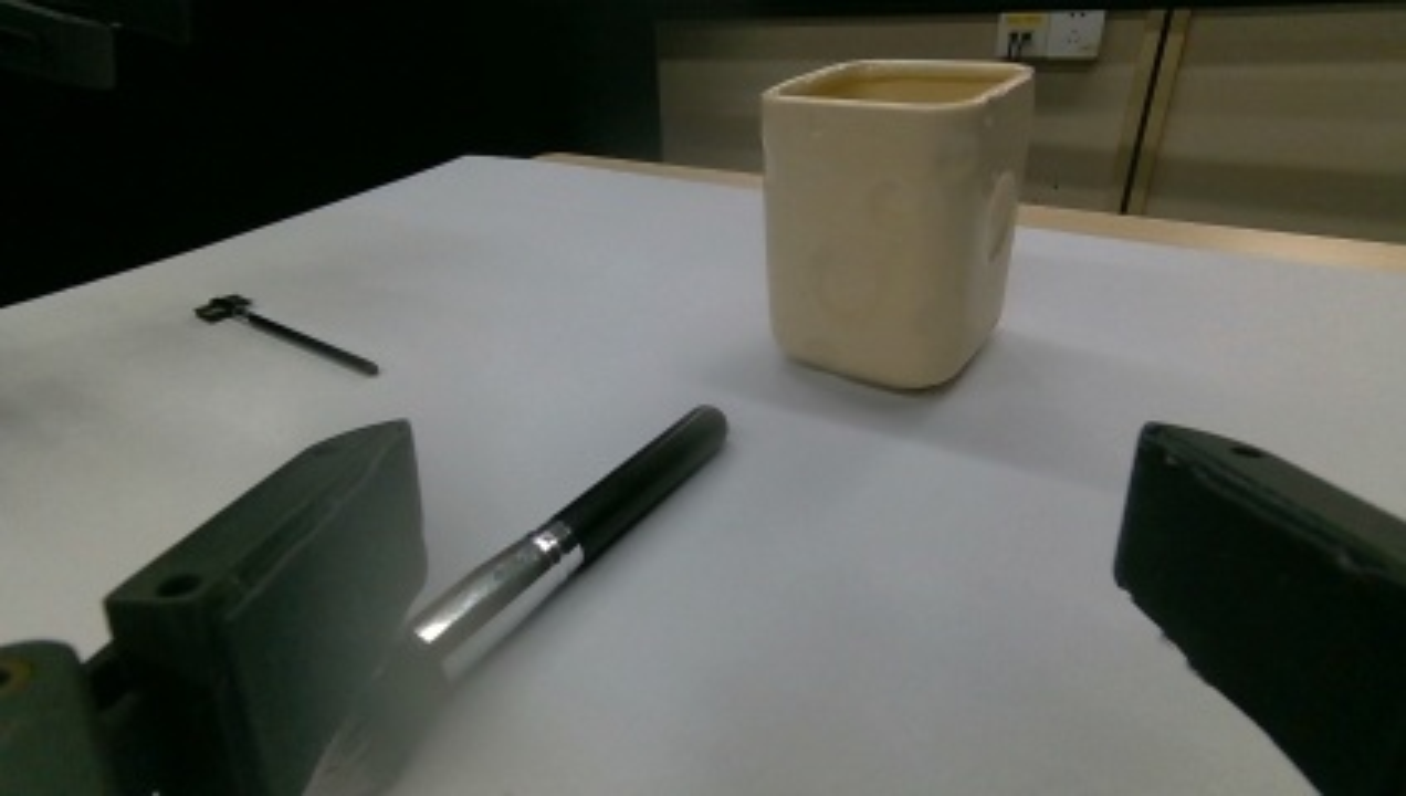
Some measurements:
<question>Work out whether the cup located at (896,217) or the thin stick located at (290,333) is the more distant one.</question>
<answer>the thin stick</answer>
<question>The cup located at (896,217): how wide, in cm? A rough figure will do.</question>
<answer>9 centimeters</answer>
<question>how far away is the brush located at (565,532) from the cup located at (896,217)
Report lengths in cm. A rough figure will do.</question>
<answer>15 centimeters</answer>
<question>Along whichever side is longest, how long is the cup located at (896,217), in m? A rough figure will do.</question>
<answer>0.13 meters</answer>
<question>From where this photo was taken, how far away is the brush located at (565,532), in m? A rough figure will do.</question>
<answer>0.21 meters</answer>
